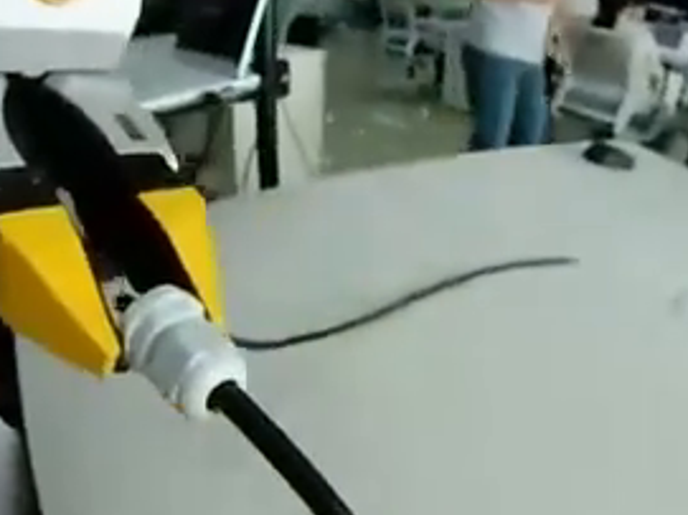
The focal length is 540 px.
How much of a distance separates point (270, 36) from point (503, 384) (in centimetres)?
59.2

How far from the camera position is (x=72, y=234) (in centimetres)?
12.0

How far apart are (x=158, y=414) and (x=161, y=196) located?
9.70 inches

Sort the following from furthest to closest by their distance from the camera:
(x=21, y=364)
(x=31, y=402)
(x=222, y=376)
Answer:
(x=21, y=364), (x=31, y=402), (x=222, y=376)

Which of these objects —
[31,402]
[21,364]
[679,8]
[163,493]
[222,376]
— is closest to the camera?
[222,376]

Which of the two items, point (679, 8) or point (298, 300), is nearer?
point (298, 300)

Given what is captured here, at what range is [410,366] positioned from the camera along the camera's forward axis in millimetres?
392

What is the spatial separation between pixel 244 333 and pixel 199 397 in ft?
1.075

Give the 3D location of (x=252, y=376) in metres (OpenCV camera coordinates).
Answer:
(-0.067, 0.085, 0.381)

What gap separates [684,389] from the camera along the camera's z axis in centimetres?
36.8

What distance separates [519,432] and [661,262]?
0.373 m

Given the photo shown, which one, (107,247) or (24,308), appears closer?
(24,308)

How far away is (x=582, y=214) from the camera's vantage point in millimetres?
673

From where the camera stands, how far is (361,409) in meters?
0.353

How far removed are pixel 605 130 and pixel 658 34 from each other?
3.954ft

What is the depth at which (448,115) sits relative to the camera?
4.043 metres

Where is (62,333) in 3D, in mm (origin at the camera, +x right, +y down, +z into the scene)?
(-65, 14, 111)

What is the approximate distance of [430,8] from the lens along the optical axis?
4914 mm

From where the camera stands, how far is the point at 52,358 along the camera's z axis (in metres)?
0.399

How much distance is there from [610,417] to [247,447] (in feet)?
0.846

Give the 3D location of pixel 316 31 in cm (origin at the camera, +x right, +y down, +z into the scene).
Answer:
(-31.2, -229.5, 508.1)

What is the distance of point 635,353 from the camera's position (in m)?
0.411

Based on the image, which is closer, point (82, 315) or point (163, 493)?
point (82, 315)
